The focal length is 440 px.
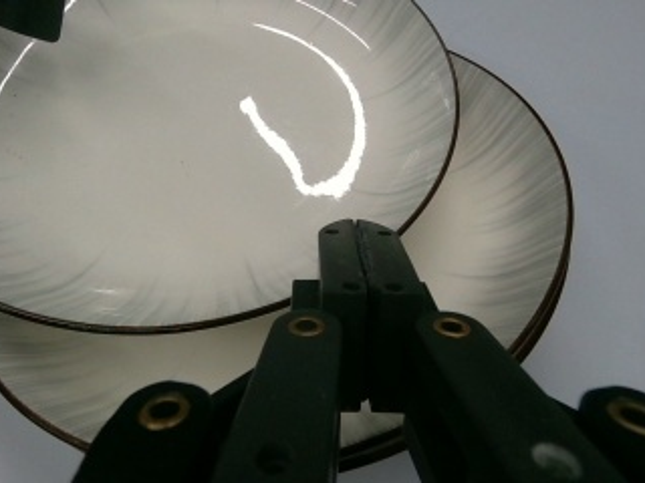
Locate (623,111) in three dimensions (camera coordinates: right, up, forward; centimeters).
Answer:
(14.0, 6.0, 20.4)

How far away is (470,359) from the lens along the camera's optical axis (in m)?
0.062

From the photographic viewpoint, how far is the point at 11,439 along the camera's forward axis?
12.9 cm

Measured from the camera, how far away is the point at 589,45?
0.245m

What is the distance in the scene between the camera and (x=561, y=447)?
0.154 ft

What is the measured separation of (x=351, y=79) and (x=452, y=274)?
0.103 meters

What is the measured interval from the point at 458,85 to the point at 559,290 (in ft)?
0.298

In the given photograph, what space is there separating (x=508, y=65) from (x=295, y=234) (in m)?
0.162

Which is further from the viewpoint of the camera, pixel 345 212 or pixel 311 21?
pixel 311 21

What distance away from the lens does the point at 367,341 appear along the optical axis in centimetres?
8.1

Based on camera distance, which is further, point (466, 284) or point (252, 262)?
point (252, 262)

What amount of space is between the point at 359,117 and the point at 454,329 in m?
0.135

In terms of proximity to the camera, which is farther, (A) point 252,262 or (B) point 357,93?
(B) point 357,93

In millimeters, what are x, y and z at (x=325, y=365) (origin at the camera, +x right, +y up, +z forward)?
(0, -17, 61)

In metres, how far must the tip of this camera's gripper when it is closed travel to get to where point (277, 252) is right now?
0.053

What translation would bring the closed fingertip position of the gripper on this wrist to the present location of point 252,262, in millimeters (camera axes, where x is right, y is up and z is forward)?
(-32, -1, 45)

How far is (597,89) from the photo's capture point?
21.6cm

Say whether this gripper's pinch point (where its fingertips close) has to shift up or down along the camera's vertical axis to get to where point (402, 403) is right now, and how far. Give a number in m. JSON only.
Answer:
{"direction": "down", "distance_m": 0.023}

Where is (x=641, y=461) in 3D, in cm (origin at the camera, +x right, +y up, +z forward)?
(3.6, -2.5, 5.0)

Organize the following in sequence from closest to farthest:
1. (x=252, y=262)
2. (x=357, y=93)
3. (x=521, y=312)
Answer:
(x=521, y=312)
(x=252, y=262)
(x=357, y=93)

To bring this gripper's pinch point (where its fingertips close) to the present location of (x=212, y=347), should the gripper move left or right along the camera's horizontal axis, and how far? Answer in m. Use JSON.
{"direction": "left", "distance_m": 0.040}

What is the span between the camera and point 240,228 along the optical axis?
16.9 cm

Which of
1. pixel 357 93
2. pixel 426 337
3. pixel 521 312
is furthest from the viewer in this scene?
pixel 357 93

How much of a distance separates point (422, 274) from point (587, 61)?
0.580ft

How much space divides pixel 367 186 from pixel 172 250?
7.8 centimetres

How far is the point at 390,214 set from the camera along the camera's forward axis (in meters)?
0.150

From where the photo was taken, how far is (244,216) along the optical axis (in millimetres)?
172
